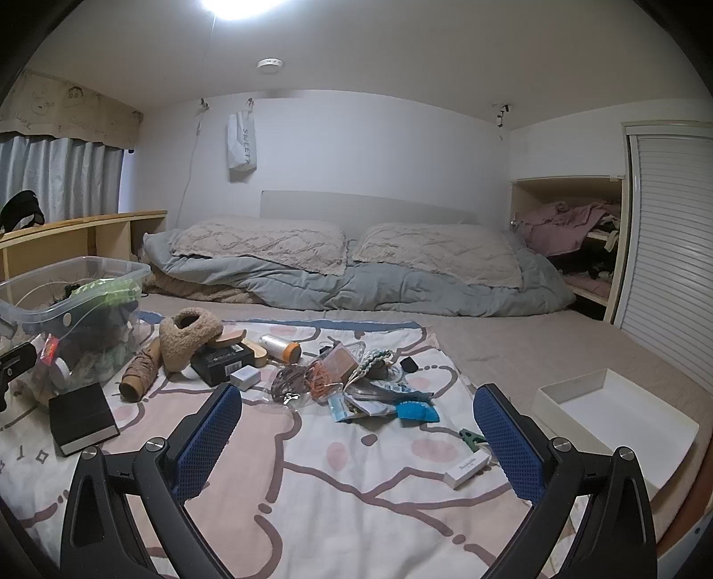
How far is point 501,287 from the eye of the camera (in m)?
0.942

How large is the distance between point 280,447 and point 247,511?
10.8cm

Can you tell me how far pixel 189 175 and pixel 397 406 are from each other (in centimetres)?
145.1

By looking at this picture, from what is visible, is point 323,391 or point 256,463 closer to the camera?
point 256,463

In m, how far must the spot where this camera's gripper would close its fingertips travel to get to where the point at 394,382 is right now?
0.356

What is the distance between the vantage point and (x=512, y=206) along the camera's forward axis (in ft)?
4.521

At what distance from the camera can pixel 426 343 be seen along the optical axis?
60.5cm

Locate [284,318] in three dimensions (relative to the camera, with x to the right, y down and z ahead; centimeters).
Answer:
(-21.6, 3.3, 78.9)

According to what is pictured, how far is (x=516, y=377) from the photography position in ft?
1.689

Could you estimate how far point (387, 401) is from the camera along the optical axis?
40.4 centimetres

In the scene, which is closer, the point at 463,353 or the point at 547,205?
the point at 463,353

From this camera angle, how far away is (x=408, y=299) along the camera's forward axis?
91.9cm

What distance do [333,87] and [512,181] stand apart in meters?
1.123

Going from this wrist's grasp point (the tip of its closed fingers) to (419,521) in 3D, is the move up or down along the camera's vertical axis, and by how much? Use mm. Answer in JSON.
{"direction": "down", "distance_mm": 182}

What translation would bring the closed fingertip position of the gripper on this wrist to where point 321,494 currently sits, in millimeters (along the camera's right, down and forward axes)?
(-42, 167, 118)

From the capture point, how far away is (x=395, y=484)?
0.876 ft

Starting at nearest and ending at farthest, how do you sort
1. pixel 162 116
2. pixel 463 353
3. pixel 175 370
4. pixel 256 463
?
pixel 256 463 → pixel 175 370 → pixel 463 353 → pixel 162 116

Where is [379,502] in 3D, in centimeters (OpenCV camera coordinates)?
(2.2, 21.0, 24.1)

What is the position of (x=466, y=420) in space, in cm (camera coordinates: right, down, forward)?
(16.2, 17.1, 36.9)

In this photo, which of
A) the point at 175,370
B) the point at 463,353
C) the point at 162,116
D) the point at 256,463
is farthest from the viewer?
the point at 162,116

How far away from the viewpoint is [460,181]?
1316 mm

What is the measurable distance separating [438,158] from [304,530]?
60.48 inches

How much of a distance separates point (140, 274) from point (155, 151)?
1198 millimetres

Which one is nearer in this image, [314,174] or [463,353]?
[463,353]

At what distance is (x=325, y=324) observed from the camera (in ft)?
2.269

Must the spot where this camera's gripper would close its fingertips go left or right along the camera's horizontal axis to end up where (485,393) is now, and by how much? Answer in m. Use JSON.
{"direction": "right", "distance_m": 0.049}

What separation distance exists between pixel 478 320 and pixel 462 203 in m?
0.806
